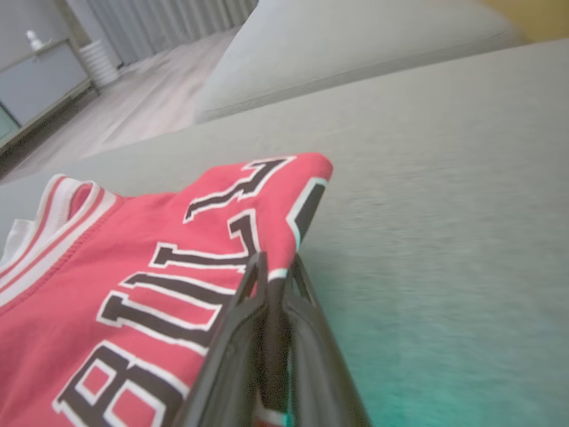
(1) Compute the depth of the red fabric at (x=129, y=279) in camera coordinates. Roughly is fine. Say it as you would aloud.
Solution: Twelve centimetres
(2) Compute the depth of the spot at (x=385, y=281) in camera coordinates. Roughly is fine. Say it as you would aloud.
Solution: Thirteen centimetres
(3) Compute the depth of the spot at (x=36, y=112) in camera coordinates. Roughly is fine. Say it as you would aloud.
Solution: Two hundred two centimetres
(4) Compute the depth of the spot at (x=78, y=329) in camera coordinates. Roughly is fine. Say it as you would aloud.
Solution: Eleven centimetres
